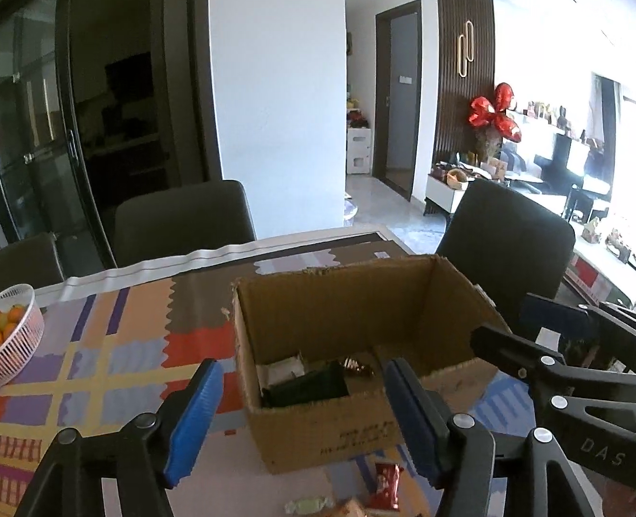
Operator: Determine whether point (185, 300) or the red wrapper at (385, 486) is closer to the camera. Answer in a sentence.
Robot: Between the red wrapper at (385, 486) and point (185, 300), the nearer to the camera turns out to be the red wrapper at (385, 486).
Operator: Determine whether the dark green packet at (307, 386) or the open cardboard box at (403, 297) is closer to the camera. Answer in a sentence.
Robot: Between the open cardboard box at (403, 297) and the dark green packet at (307, 386), the nearer to the camera turns out to be the dark green packet.
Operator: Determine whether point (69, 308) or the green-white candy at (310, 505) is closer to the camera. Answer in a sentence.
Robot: Between the green-white candy at (310, 505) and point (69, 308), the nearer to the camera turns out to be the green-white candy at (310, 505).
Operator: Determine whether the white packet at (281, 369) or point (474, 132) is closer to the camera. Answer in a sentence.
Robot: Between point (474, 132) and the white packet at (281, 369), the nearer to the camera turns out to be the white packet at (281, 369).
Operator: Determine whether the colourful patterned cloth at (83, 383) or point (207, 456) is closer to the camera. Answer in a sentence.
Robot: Between point (207, 456) and the colourful patterned cloth at (83, 383), the nearer to the camera turns out to be point (207, 456).
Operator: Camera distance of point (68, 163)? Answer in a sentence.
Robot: Relative to the camera, point (68, 163) sits at a depth of 105.2 cm.
